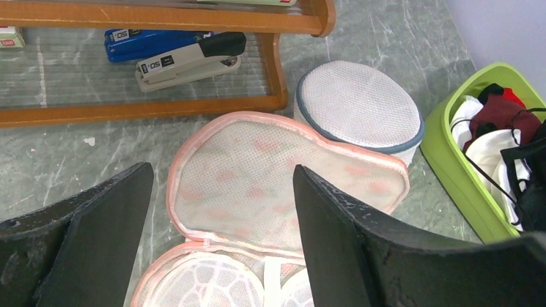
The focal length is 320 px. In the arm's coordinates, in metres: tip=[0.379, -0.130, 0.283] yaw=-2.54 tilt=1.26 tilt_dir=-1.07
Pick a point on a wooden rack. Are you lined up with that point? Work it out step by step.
Wooden rack: at (15, 4)
Where the gripper would land if lowered vertically: (164, 219)
Offset right in the image ≈ -0.149 m
Offset up in the image ≈ 0.150 m
Image right, in the arm's axes = (cos(yaw), sin(yaw)) = (cos(-2.54), sin(-2.54)) = (-0.824, -0.566)
Image up, in the arm's axes = (-sin(yaw), cos(yaw)) = (0.566, -0.824)
Move = offset right × image right + offset up × image up = -0.149 × (-0.824, -0.566) + 0.150 × (0.566, -0.824) = (0.208, -0.039) m
Goal = tip + move = (0.379, -0.130) + (0.208, -0.039) = (0.587, -0.169) m
Length of the move = √(0.208² + (-0.039)²) = 0.212 m
Lined up (within 0.02 m)? 0.212 ≥ 0.02, so no
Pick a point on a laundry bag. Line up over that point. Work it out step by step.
Laundry bag: at (353, 103)
Where the gripper would land if lowered vertically: (164, 219)
Offset right in the image ≈ 0.217 m
Offset up in the image ≈ 0.145 m
Image right, in the arm's axes = (cos(yaw), sin(yaw)) = (cos(-2.54), sin(-2.54)) = (-0.824, -0.566)
Image up, in the arm's axes = (-sin(yaw), cos(yaw)) = (0.566, -0.824)
Move = offset right × image right + offset up × image up = 0.217 × (-0.824, -0.566) + 0.145 × (0.566, -0.824) = (-0.097, -0.242) m
Goal = tip + move = (0.379, -0.130) + (-0.097, -0.242) = (0.282, -0.372) m
Length of the move = √((-0.097)² + (-0.242)²) = 0.261 m
Lined up before the move (within 0.02 m)? 0.261 ≥ 0.02, so no
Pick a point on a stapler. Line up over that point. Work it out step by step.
Stapler: at (207, 59)
Where the gripper would land if lowered vertically: (164, 219)
Offset right in the image ≈ 0.031 m
Offset up in the image ≈ 0.199 m
Image right, in the arm's axes = (cos(yaw), sin(yaw)) = (cos(-2.54), sin(-2.54)) = (-0.824, -0.566)
Image up, in the arm's axes = (-sin(yaw), cos(yaw)) = (0.566, -0.824)
Move = offset right × image right + offset up × image up = 0.031 × (-0.824, -0.566) + 0.199 × (0.566, -0.824) = (0.087, -0.182) m
Goal = tip + move = (0.379, -0.130) + (0.087, -0.182) = (0.466, -0.312) m
Length of the move = √(0.087² + (-0.182)²) = 0.202 m
Lined up before the move (within 0.02 m)? 0.202 ≥ 0.02, so no
